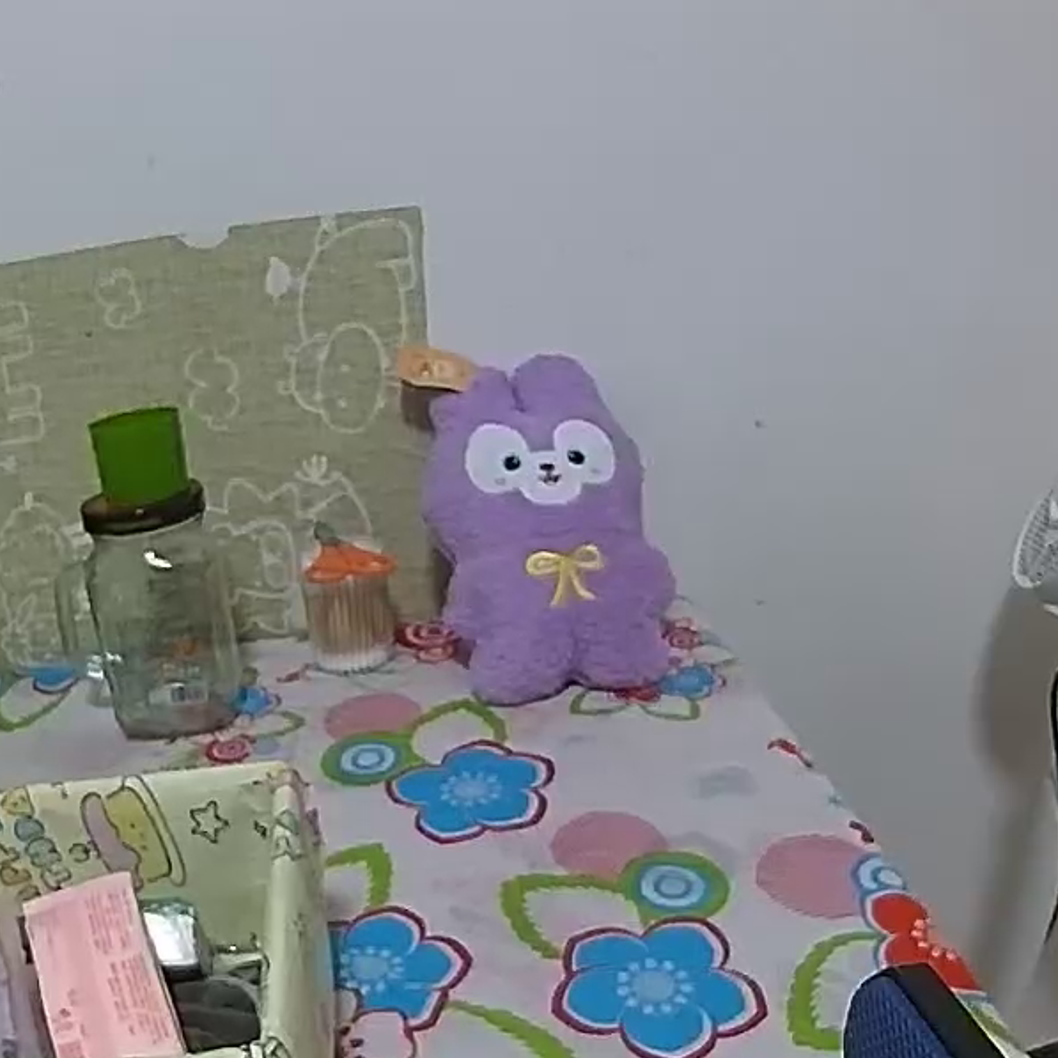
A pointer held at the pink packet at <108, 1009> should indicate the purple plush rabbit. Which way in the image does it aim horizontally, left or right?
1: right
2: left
1

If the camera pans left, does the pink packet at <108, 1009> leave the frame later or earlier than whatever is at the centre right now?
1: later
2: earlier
1

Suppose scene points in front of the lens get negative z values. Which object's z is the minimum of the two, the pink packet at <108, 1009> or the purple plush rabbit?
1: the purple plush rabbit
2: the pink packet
1

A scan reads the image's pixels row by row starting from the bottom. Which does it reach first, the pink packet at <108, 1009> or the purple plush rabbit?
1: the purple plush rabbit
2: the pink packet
2

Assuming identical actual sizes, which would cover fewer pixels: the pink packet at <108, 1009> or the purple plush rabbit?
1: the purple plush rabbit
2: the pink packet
1

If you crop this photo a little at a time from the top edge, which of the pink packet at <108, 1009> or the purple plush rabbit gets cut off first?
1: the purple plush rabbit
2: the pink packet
1

